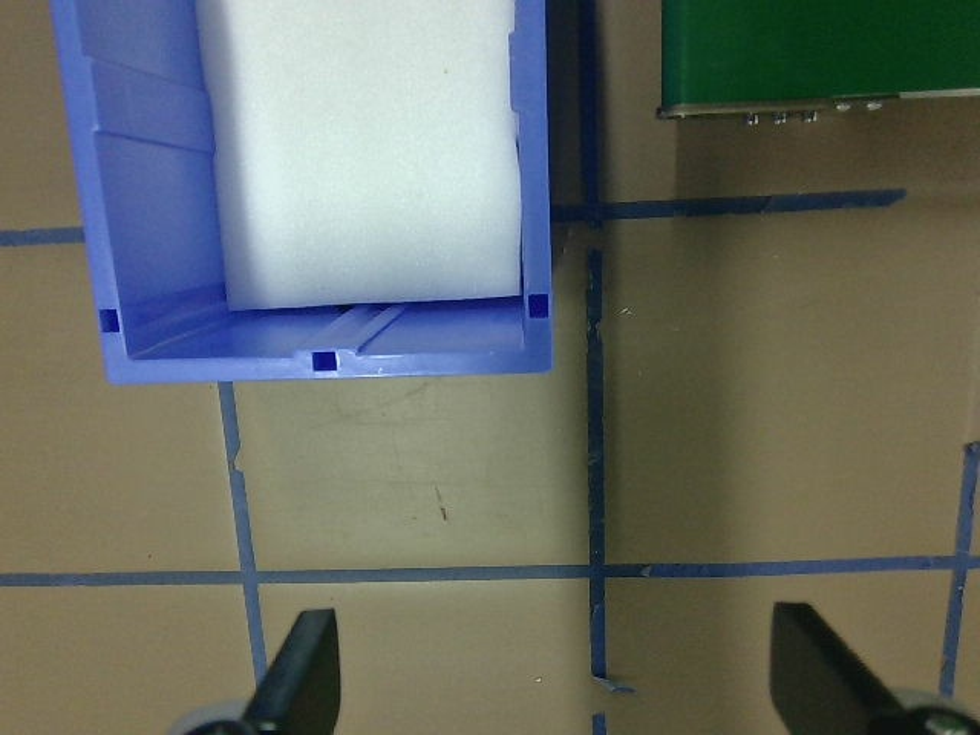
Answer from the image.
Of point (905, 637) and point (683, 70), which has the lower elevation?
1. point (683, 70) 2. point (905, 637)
2

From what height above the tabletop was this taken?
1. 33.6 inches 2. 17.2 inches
2

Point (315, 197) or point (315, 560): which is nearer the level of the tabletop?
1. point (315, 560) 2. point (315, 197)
1

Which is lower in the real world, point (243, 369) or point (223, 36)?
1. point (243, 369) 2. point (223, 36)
2

